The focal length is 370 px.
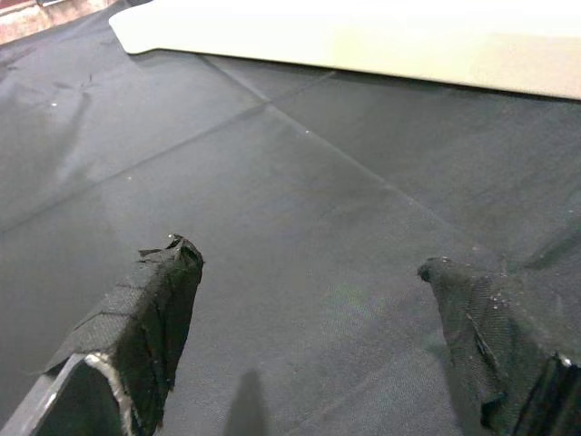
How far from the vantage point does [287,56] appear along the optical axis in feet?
1.02

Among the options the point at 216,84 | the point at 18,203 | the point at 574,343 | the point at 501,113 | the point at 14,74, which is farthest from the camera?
the point at 14,74

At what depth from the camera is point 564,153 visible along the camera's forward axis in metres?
0.19

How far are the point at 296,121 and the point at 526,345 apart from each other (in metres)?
0.23

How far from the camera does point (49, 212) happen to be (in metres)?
0.25

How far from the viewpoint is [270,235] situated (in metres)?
0.20

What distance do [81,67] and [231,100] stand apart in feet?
0.83

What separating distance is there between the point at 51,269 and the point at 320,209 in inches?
6.36

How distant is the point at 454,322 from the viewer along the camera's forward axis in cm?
8.9

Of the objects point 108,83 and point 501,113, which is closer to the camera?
point 501,113

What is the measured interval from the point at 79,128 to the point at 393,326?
324 millimetres

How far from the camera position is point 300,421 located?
131 mm

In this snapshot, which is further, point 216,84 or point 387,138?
point 216,84

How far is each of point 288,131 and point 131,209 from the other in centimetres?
11.9

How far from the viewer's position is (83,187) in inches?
10.48

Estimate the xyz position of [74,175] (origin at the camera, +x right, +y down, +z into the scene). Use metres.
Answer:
(-0.166, -0.031, 0.280)

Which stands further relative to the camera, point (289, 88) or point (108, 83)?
point (108, 83)

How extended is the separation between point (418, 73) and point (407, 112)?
3.2 cm

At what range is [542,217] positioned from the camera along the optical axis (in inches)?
6.50

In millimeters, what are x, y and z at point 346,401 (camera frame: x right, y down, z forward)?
(20, 67, 132)

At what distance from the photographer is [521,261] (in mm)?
154

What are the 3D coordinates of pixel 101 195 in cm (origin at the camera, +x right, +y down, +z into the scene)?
(-13.3, -1.4, 25.6)

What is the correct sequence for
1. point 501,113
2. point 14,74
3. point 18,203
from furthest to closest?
point 14,74
point 18,203
point 501,113
